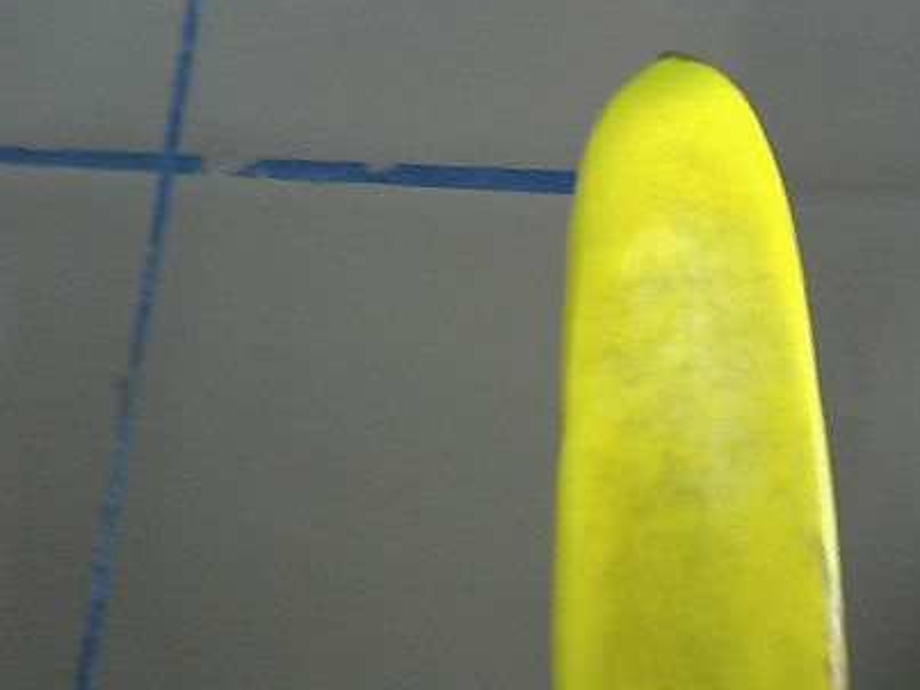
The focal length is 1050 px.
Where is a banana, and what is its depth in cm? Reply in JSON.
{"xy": [697, 602], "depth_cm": 12.3}
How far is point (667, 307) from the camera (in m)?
0.139
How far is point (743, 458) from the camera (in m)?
0.129
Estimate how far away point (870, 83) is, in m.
0.394
